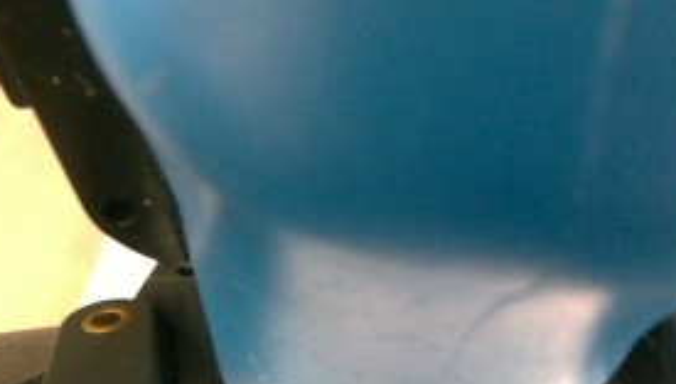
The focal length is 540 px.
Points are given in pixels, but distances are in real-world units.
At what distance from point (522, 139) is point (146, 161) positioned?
0.146ft

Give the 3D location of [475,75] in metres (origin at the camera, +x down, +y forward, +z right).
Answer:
(-0.008, 0.038, 0.010)

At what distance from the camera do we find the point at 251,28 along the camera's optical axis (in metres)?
0.04

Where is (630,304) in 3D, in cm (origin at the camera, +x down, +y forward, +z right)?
(1.1, 5.2, 2.8)

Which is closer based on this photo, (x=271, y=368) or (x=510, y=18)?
(x=510, y=18)

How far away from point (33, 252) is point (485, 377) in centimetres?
128.7

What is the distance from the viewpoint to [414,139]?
41mm

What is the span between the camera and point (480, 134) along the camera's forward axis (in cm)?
4.0

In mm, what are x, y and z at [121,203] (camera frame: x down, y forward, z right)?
(1, 69, -28)

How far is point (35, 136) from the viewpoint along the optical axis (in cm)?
138.5

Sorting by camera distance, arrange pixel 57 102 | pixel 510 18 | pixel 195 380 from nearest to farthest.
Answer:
1. pixel 510 18
2. pixel 57 102
3. pixel 195 380

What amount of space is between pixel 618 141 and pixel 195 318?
0.06 m

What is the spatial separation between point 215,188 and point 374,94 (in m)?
0.02

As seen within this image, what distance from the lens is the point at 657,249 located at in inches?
1.77

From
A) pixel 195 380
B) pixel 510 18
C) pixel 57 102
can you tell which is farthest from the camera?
pixel 195 380

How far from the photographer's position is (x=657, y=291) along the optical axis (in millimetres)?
49

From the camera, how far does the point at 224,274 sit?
2.29 inches

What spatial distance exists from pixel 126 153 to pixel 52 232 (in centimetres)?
128.6

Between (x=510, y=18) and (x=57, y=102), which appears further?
(x=57, y=102)

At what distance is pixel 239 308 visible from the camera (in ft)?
0.20

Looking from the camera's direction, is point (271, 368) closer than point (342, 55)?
No

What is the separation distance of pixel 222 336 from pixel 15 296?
47.45 inches

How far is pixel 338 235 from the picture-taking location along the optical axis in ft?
0.15
